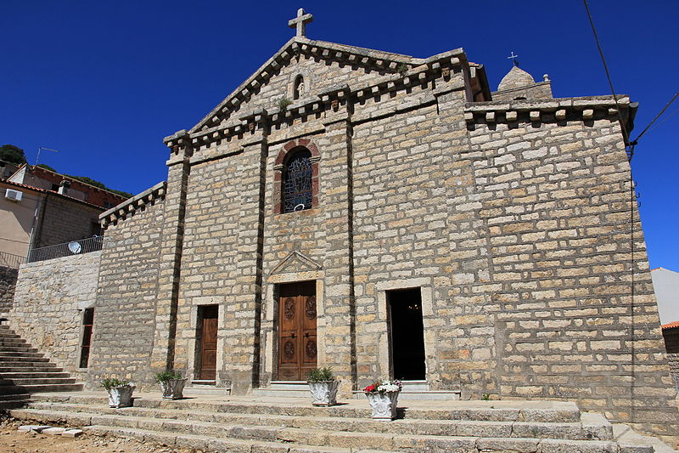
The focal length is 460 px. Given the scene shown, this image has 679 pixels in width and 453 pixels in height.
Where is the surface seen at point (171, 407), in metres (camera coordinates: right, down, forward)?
(-3.27, 3.51, 8.95)

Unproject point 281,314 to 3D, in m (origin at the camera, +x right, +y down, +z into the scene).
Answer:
(-1.42, 2.13, 11.24)

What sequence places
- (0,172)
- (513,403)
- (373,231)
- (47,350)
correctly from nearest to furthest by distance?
(513,403) → (373,231) → (47,350) → (0,172)

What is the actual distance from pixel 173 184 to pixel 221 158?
1691 millimetres

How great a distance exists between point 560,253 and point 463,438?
4.23 m

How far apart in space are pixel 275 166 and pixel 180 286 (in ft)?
13.8

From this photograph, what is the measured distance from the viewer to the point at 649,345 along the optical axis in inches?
296

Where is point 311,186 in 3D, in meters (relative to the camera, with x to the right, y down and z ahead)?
(-0.71, -1.02, 11.79)

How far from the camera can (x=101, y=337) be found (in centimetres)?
1354

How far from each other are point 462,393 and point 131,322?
30.9 feet

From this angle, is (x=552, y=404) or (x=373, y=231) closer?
(x=552, y=404)

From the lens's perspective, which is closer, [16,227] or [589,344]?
[589,344]

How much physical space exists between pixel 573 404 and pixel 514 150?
16.3ft

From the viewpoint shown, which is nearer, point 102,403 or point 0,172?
point 102,403

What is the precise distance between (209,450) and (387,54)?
950 cm

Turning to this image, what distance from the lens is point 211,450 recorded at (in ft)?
22.5

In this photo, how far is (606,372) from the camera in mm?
7691

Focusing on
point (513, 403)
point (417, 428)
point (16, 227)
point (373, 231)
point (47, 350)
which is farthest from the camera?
point (16, 227)

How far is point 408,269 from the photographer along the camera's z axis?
388 inches

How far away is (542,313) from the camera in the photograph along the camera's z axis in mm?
8320

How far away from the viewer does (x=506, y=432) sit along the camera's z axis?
19.3ft

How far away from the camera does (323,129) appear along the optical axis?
1193 centimetres

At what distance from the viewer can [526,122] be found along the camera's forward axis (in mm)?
9438
